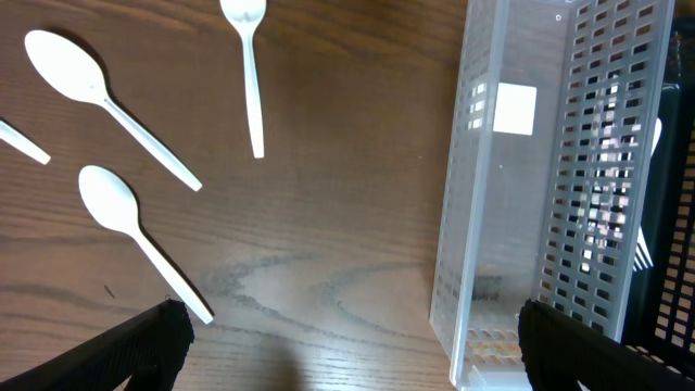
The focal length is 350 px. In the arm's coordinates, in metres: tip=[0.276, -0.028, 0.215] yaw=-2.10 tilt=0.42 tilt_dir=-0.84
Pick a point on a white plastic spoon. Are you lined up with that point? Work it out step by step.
White plastic spoon: pixel (13, 137)
Going straight down, the gripper lands at: (315, 220)
Gap right in the image: about -0.245 m
Gap up in the image: about 0.070 m
Image right, in the arm's axes = (cos(yaw), sin(yaw)) = (cos(-2.10), sin(-2.10)) = (-0.505, -0.863)
Image up, in the arm's axes = (-sin(yaw), cos(yaw)) = (0.863, -0.505)
Move = gap right * image right + gap up * image up = -0.245 * (-0.505, -0.863) + 0.070 * (0.863, -0.505) = (0.184, 0.176) m
New position = tip + move = (0.276, -0.028) + (0.184, 0.176) = (0.460, 0.148) m
Length of the move = sqrt(0.184^2 + 0.176^2) = 0.255 m
Lined up (within 0.02 m)? 0.255 >= 0.02, so no
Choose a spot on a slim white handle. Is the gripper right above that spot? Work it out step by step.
Slim white handle: pixel (146, 139)
Going straight down, the gripper lands at: (315, 220)
Gap right in the image: about -0.143 m
Gap up in the image: about 0.070 m
Image right, in the arm's axes = (cos(yaw), sin(yaw)) = (cos(-2.10), sin(-2.10)) = (-0.505, -0.863)
Image up, in the arm's axes = (-sin(yaw), cos(yaw)) = (0.863, -0.505)
Move = gap right * image right + gap up * image up = -0.143 * (-0.505, -0.863) + 0.070 * (0.863, -0.505) = (0.133, 0.088) m
New position = tip + move = (0.276, -0.028) + (0.133, 0.088) = (0.409, 0.060) m
Length of the move = sqrt(0.133^2 + 0.088^2) = 0.159 m
Lined up (within 0.02 m)? 0.159 >= 0.02, so no
